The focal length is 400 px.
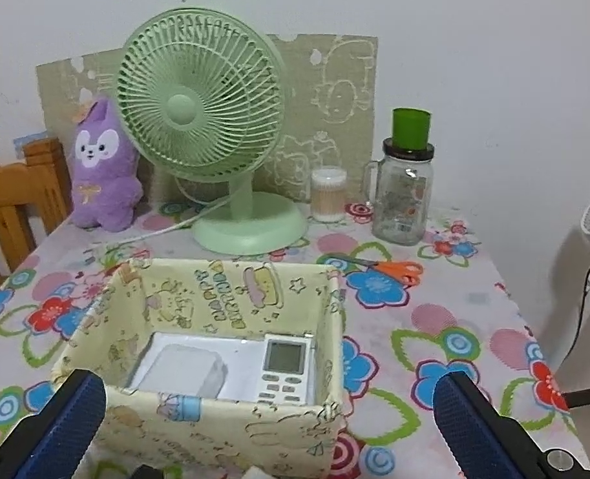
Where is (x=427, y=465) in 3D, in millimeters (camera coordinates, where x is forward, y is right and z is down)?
(266, 108, 177)

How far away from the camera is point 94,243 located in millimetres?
564

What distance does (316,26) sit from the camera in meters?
0.546

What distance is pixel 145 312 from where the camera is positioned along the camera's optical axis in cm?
36.2

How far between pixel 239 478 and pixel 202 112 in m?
0.349

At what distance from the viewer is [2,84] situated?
0.568 m

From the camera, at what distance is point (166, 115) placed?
0.406 metres

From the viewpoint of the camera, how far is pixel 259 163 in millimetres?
458

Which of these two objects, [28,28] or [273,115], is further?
[28,28]

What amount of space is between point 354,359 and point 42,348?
0.339m

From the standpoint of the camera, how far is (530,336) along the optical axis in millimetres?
389

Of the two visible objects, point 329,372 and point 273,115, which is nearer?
point 329,372

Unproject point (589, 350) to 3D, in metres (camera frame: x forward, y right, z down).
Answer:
(0.905, 0.876, 0.308)

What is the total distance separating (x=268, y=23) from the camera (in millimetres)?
546

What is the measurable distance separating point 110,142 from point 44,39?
25.5cm

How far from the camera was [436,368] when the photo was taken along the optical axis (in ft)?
1.169

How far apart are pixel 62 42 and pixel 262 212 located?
466mm

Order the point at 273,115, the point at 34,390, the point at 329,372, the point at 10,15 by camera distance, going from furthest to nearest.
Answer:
the point at 10,15, the point at 273,115, the point at 34,390, the point at 329,372

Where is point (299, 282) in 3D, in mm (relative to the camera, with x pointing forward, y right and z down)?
(343, 4, 37)

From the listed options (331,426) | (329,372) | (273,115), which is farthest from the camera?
(273,115)

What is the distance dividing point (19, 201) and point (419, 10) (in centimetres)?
80.1

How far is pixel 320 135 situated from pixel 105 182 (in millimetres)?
353

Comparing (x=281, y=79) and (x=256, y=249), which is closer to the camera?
(x=281, y=79)
